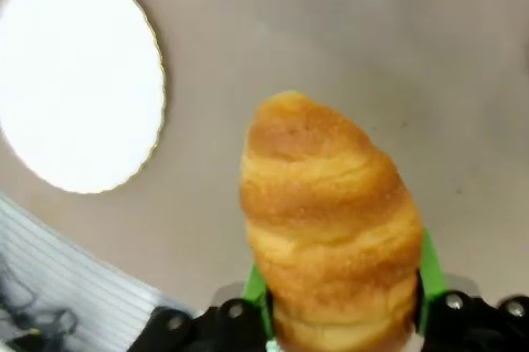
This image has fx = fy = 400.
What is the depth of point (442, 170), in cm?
33.4
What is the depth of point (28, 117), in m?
0.330
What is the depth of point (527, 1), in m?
0.281
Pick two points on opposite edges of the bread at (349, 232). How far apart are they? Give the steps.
Actual size ≈ 5.2 cm
Edge pixels: (255, 260), (417, 213)
Size in pixels = √((417 - 255)² + (260 - 213)²) = 169 px
